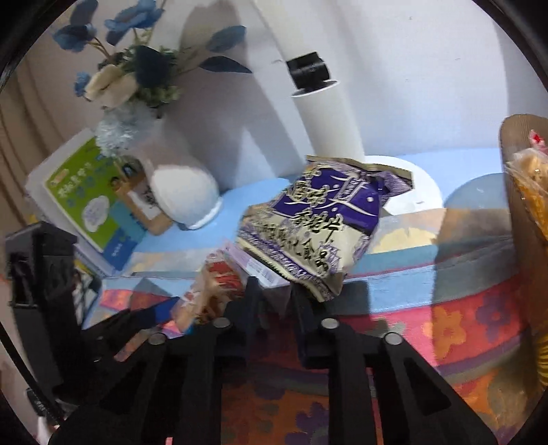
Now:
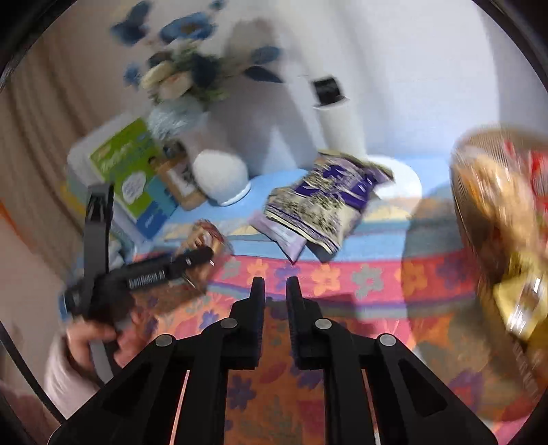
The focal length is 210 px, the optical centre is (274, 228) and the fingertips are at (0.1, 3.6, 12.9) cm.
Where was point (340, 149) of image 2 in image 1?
[331, 149]
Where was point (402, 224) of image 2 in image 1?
[426, 252]
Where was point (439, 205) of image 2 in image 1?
[466, 218]
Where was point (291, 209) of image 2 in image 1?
[268, 234]
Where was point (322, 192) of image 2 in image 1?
[311, 209]
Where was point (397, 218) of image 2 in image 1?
[419, 244]
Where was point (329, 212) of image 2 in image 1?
[320, 237]
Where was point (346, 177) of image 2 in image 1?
[346, 184]
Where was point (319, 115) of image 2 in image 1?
[299, 106]
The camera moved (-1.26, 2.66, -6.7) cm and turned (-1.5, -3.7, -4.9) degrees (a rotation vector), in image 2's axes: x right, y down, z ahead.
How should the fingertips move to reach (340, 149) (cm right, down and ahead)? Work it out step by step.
Match in image 1: (331, 149)
Lens distortion: too large to triangulate
Depth by eye ≈ 24.1 cm
Right of the camera ≈ 8.3 cm
Down from the camera ≈ -9.9 cm
From the fingertips = (right, down, depth) − fingertips = (8.3, -9.9, 24.1) − (0.1, 3.6, 12.9) = (8.2, -13.5, 11.2) cm
Between the fingers? no
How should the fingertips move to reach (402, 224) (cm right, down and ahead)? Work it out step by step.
Match in image 1: (426, 252)
Lens distortion: too large to triangulate
Depth by eye ≈ 17.7 cm
Right of the camera ≈ 12.4 cm
Down from the camera ≈ -0.4 cm
From the fingertips = (right, down, depth) − fingertips = (12.4, -0.4, 17.7) − (0.1, 3.6, 12.9) = (12.3, -4.0, 4.8) cm
Between the fingers? no
